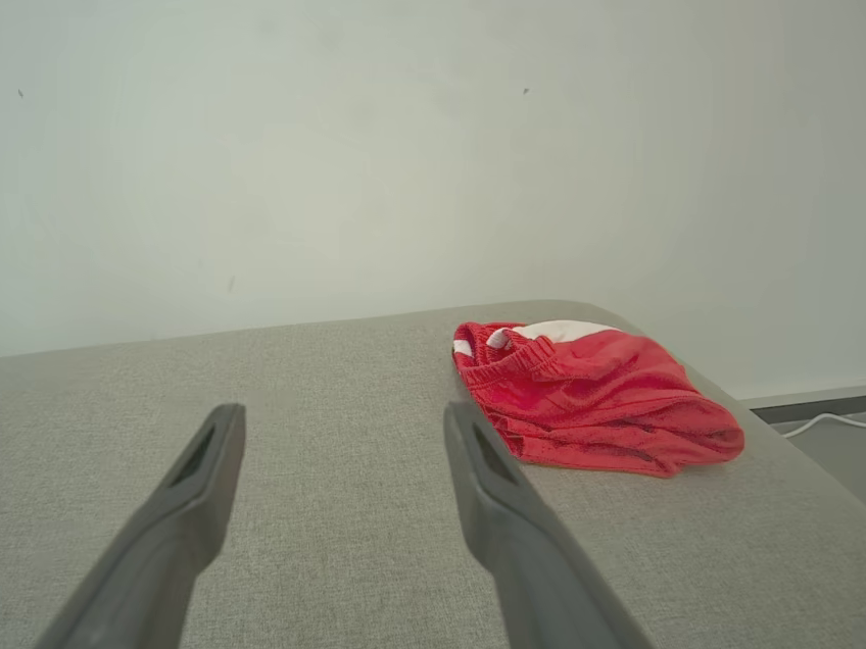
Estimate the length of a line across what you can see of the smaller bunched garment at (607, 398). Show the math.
Actual size ≈ 15.1 cm
Opposite edges: (465, 385), (726, 409)
Apparent size = √((726 − 465)² + (409 − 385)²) = 262 px
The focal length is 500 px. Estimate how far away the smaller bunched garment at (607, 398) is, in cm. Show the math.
Distance from the camera = focal length × actual size / apparent size = 500 × 15.1 / 262 = 28.8 cm
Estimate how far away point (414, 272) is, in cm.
65.2
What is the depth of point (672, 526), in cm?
26.8
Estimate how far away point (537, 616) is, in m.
0.07
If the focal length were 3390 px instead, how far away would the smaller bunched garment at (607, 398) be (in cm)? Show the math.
Distance from the camera = focal length × actual size / apparent size = 3390 × 15.1 / 262 = 195.4 cm
